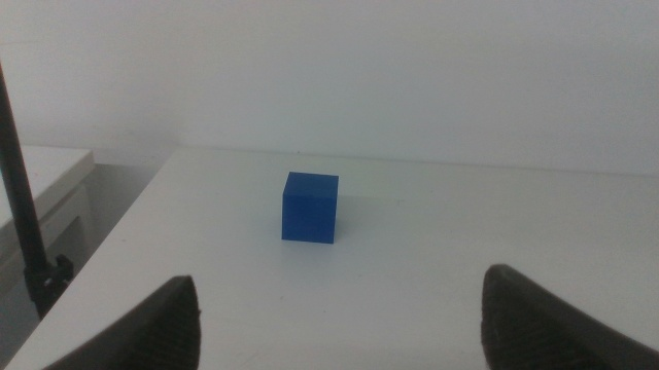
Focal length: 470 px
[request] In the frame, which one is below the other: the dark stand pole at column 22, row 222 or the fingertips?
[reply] the fingertips
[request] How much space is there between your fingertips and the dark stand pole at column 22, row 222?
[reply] around 0.426m
